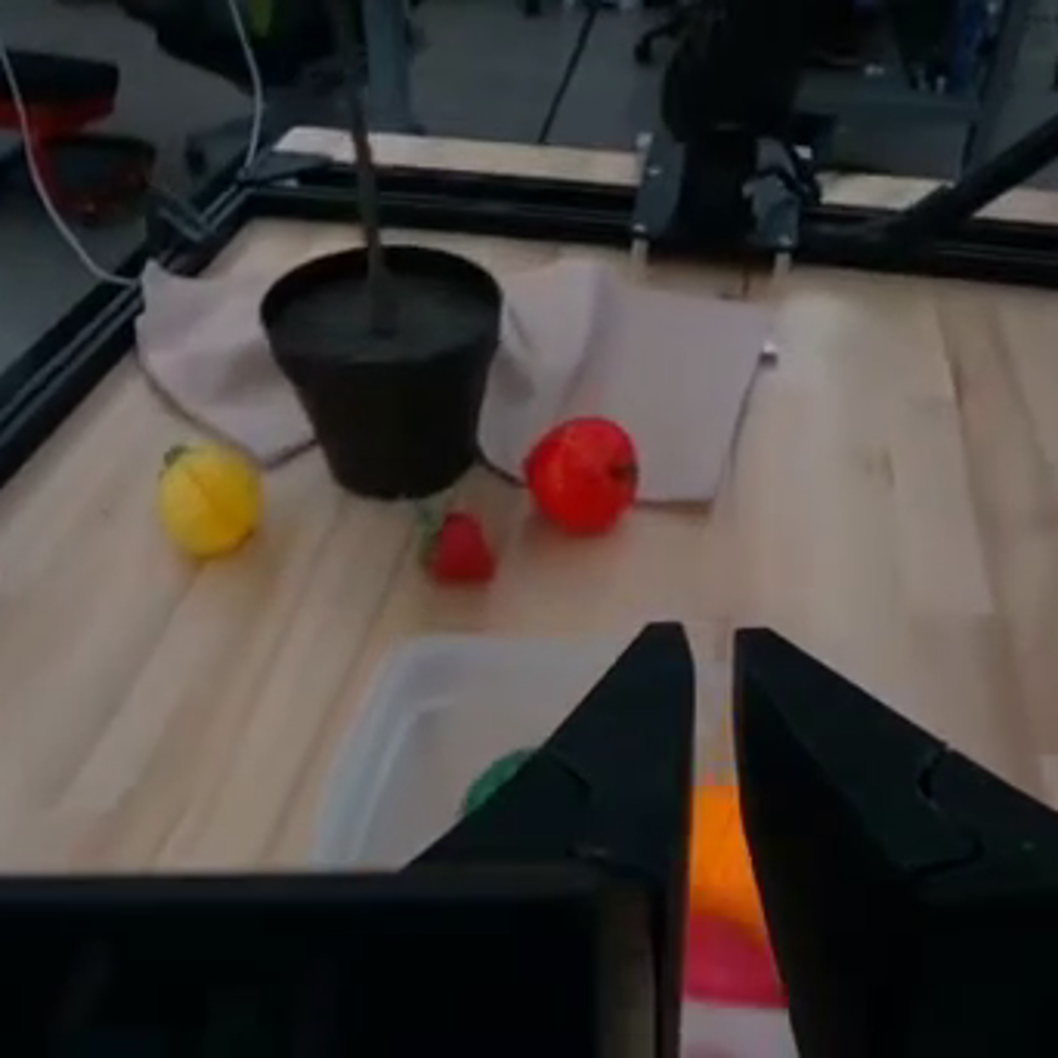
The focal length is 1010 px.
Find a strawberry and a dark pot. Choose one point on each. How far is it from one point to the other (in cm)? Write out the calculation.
Strawberry: at (462, 564), depth: about 48.6 cm
Dark pot: at (391, 388), depth: about 47.4 cm
Gap in the image plane: about 9.0 cm
Depth gap = 48.6 - 47.4 = 1.2 cm
Straight-line distance = sqrt(gap in the image plane^2 + depth gap^2) = sqrt(9.0^2 + 1.2^2) = 9.1 cm
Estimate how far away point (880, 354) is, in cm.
67.1
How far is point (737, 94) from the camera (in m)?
0.670
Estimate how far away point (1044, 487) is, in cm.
57.2
